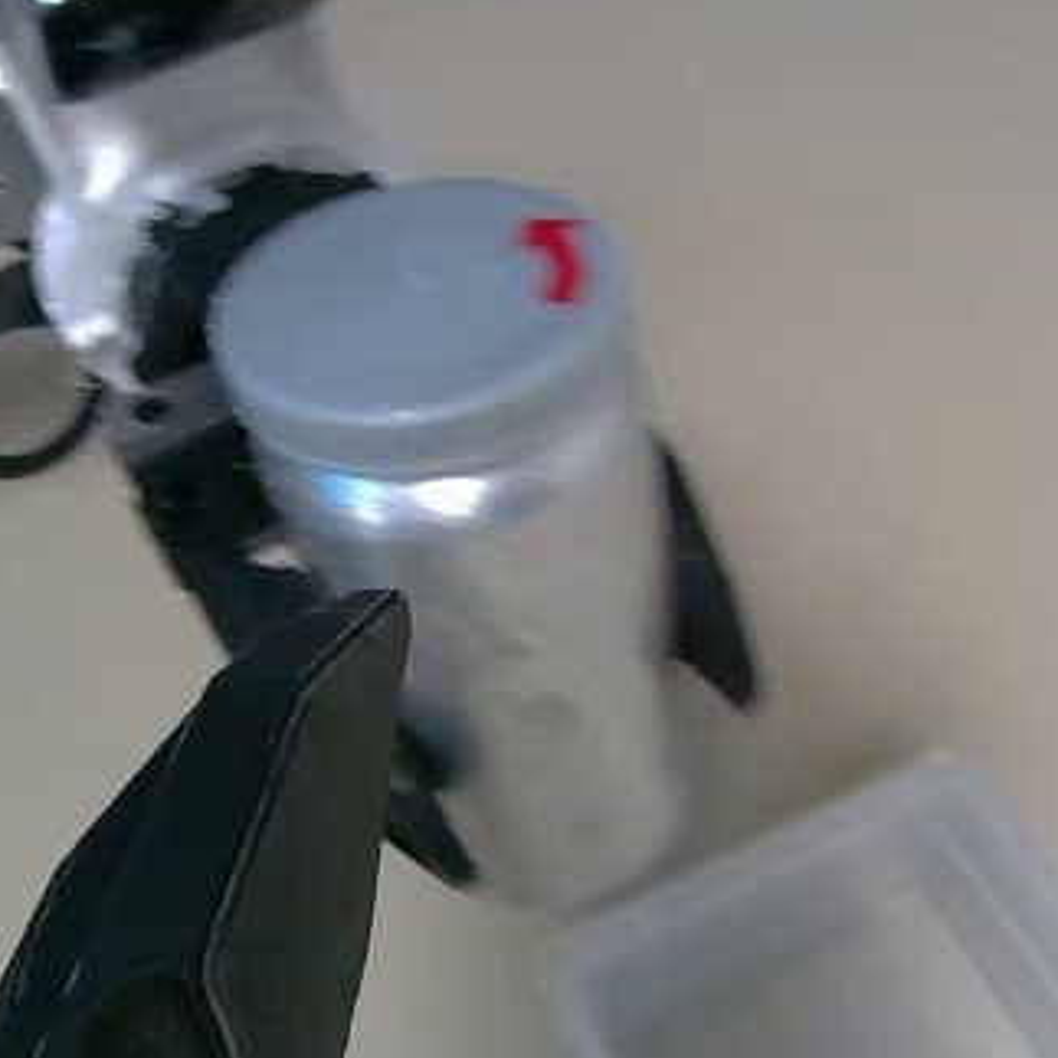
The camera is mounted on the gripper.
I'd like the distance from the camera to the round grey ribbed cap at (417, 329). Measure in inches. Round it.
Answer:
About 5 in.
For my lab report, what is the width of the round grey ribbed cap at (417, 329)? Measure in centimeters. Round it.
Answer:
Maybe 4 cm.
